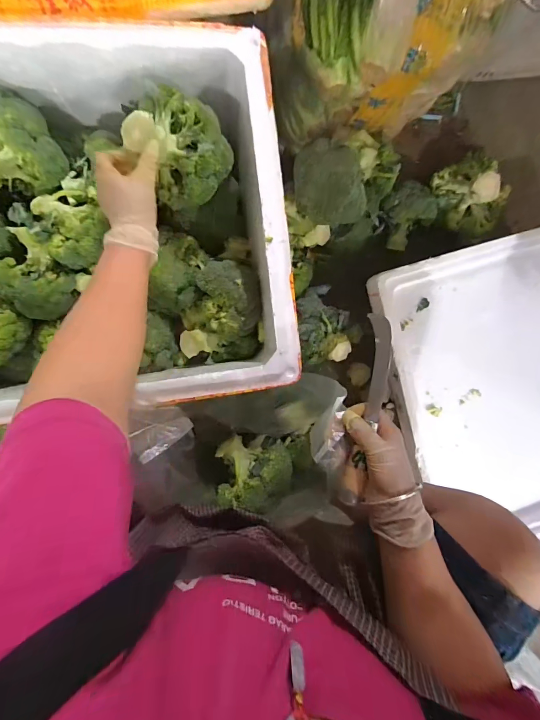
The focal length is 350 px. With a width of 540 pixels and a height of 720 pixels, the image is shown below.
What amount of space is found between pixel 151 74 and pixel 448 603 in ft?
2.233

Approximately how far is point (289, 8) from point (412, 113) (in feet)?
0.809

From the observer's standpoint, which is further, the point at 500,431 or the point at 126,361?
the point at 500,431

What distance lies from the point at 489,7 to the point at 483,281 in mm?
412

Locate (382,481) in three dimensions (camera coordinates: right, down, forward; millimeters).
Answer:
(112, 119, 348)

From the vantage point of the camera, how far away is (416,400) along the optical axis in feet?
2.121

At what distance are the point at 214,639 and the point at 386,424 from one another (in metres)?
0.242

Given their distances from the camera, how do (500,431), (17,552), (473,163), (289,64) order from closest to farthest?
1. (17,552)
2. (289,64)
3. (473,163)
4. (500,431)

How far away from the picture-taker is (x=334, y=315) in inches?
25.67

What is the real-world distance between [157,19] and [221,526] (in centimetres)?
67.0

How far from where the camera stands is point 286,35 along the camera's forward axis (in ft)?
1.682

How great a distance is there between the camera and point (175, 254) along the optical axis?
19.95 inches

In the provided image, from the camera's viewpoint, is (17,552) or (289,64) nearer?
(17,552)

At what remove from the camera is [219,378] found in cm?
43.7

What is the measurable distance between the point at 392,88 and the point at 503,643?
68.9 cm

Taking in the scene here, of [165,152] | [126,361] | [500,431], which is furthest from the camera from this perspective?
[500,431]

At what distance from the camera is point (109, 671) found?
0.172 meters

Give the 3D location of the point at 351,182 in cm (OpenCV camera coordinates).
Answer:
(12.3, -26.8, 51.1)

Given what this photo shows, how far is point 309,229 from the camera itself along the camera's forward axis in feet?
2.055

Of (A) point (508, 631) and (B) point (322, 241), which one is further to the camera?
(B) point (322, 241)

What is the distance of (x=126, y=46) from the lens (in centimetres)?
40.7

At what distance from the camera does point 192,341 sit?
0.507 m

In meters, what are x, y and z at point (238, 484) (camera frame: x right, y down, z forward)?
(-0.046, 0.181, 0.523)
